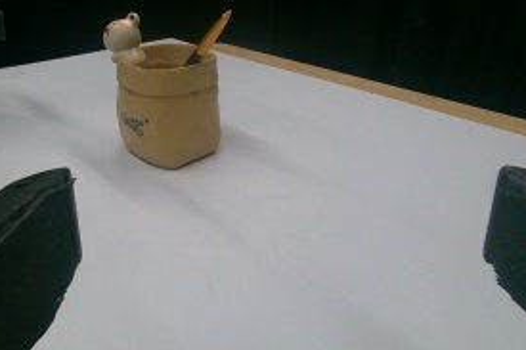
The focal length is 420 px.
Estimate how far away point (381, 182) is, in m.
0.294
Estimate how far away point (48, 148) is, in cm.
34.5
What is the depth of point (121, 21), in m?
0.297
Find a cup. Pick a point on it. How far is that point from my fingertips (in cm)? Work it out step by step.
Where the fingertips would meet: at (274, 185), depth: about 11.2 cm
Cup: at (167, 113), depth: about 29.1 cm
Forward = object depth - fingertip depth = 29.1 - 11.2 = 17.9 cm
Right of the fingertips: about -6.1 cm
Down from the fingertips: about -3.7 cm
Straight-line distance = sqrt(forward^2 + right^2 + down^2) = sqrt(17.9^2 + (-6.1)^2 + (-3.7)^2) = 19.3 cm
